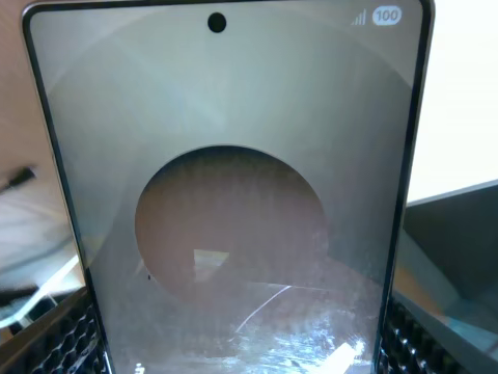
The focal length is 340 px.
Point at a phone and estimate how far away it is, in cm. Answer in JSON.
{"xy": [230, 107], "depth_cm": 7.3}
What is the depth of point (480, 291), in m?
0.922
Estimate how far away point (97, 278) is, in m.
0.092
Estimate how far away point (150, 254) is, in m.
0.088
